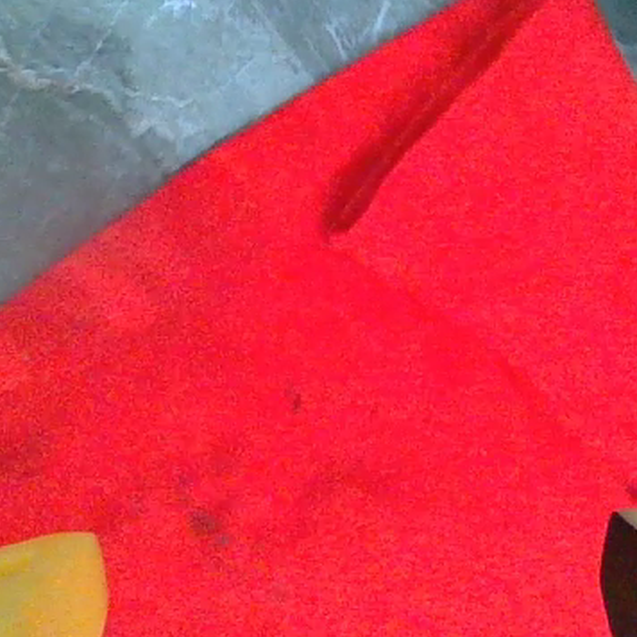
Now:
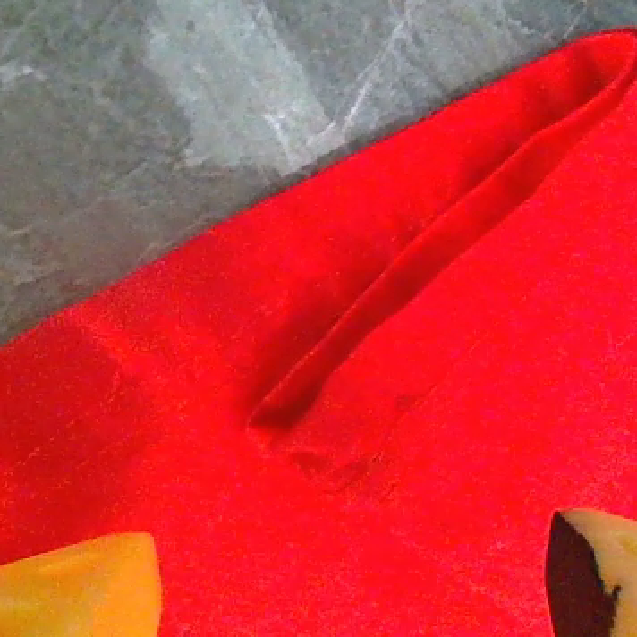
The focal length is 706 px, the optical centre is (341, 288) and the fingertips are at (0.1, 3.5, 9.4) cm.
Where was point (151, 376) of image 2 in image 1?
[264, 195]
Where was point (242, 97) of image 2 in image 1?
[310, 14]
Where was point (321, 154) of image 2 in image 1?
[361, 49]
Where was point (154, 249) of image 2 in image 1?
[264, 112]
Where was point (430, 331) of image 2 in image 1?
[446, 162]
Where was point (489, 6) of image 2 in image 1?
out of view
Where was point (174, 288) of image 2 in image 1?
[276, 137]
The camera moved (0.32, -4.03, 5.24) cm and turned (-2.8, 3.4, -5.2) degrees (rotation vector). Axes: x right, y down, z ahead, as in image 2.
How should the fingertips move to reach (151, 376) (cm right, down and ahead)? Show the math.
Same point in image 1: (264, 195)
Lens distortion: small
Without the rotation = (264, 195) rotated by (2.8, -3.4, 5.2) degrees = (231, 150)
Disparity in y = 150 - 376 = -226 px
Pixels from centre = 150 - 288 = -138 px
Depth = (focal length · move down - pixels from centre · move ahead) / disparity = (706 · (-4.03) - (-138) · 5.24) / (-226) = (-2845.18 - (-723.12)) / (-226) = -2122.06 / (-226) = 9.4 cm
Right of the camera = (x - centre x) · depth / focal length = (151 - 341) · 9.4 / 706 = -2.5 cm
Down from the camera = (y - centre y) · depth / focal length = (376 - 288) · 9.4 / 706 = 1.2 cm
Offset = (right, down, depth) - fingertips = (-2.5, 1.2, 9.4) - (0.1, 3.5, 9.4) = (-2.6, -2.3, 0.0) cm
Is that point where the fingertips would close? no
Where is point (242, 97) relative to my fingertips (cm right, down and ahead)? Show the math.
Same point in image 1: (310, 14)
Lens distortion: small
Without the rotation = (310, 14) rotated by (2.8, -3.4, 5.2) degrees = (294, -31)
Disparity in y = -31 - 97 = -128 px
Pixels from centre = -31 - 288 = -319 px
Depth = (focal length · move down - pixels from centre · move ahead) / disparity = (706 · (-4.03) - (-319) · 5.24) / (-128) = (-2845.18 - (-1671.56)) / (-128) = -1173.62 / (-128) = 9.2 cm
Right of the camera = (x - centre x) · depth / focal length = (242 - 341) · 9.2 / 706 = -1.3 cm
Down from the camera = (y - centre y) · depth / focal length = (97 - 288) · 9.2 / 706 = -2.5 cm
Offset = (right, down, depth) - fingertips = (-1.3, -2.5, 9.2) - (0.1, 3.5, 9.4) = (-1.4, -6.0, -0.2) cm
Is that point where the fingertips would close? no
